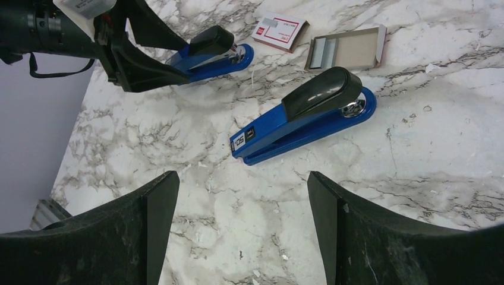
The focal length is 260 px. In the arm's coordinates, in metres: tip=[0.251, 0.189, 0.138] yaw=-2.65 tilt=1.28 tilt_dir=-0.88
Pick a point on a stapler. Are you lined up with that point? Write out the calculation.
Stapler: pixel (326, 106)
Going straight down, the gripper lands at: (322, 200)
Error right in the picture ≈ 0.029 m
Error up in the picture ≈ 0.069 m
Picture right, in the arm's axes = (cos(yaw), sin(yaw)) = (cos(-2.65), sin(-2.65)) = (-0.882, -0.472)
Picture up, in the arm's axes = (-sin(yaw), cos(yaw)) = (0.472, -0.882)
Move = error right × picture right + error up × picture up = 0.029 × (-0.882, -0.472) + 0.069 × (0.472, -0.882) = (0.007, -0.075) m
New position = tip + move = (0.251, 0.189) + (0.007, -0.075) = (0.258, 0.114) m
Length of the move = √(0.007² + (-0.075)²) = 0.075 m
Lined up (within 0.02 m)? 0.075 ≥ 0.02, so no
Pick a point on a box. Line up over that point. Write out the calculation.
Box: pixel (280, 29)
Going straight down, the gripper lands at: (322, 200)
Error right in the picture ≈ -0.025 m
Error up in the picture ≈ 0.207 m
Picture right, in the arm's axes = (cos(yaw), sin(yaw)) = (cos(-2.65), sin(-2.65)) = (-0.882, -0.472)
Picture up, in the arm's axes = (-sin(yaw), cos(yaw)) = (0.472, -0.882)
Move = error right × picture right + error up × picture up = -0.025 × (-0.882, -0.472) + 0.207 × (0.472, -0.882) = (0.120, -0.171) m
New position = tip + move = (0.251, 0.189) + (0.120, -0.171) = (0.371, 0.018) m
Length of the move = √(0.120² + (-0.171)²) = 0.209 m
Lined up already (within 0.02 m)? 0.209 ≥ 0.02, so no
